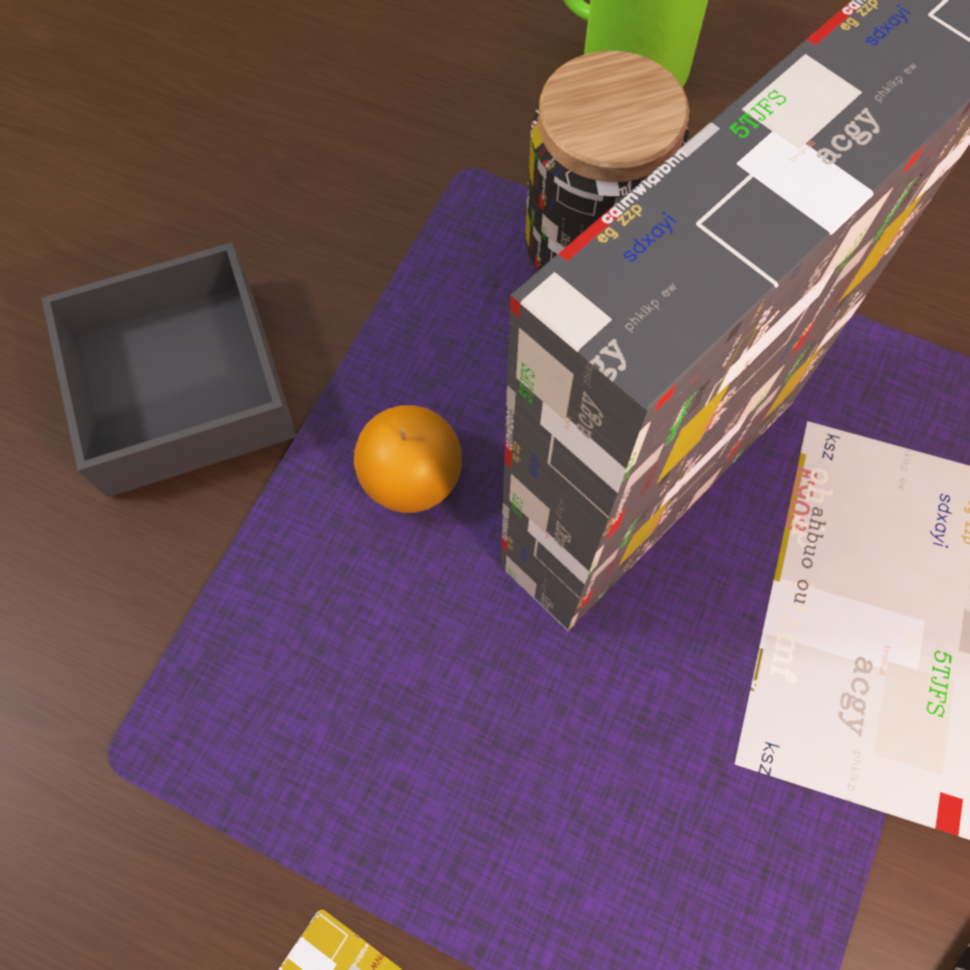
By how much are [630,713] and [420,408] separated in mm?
202

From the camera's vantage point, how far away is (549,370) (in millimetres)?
284

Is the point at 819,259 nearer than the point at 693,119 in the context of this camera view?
Yes

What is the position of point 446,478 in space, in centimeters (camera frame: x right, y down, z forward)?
(-2.1, -0.3, 50.7)

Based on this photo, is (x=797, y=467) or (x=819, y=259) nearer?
(x=819, y=259)

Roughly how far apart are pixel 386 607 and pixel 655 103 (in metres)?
0.312

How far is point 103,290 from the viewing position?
21.79 inches

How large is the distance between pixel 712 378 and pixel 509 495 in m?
0.138

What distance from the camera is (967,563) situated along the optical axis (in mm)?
528

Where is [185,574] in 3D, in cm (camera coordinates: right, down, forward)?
(-17.2, 5.2, 53.1)

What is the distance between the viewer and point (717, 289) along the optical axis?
26.7cm

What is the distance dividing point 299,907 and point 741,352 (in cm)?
35.4

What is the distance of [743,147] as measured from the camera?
0.937 ft

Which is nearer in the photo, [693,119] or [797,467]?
[797,467]

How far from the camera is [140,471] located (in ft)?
1.746

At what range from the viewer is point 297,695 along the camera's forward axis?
504 millimetres

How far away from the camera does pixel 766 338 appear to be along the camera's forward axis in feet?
1.048

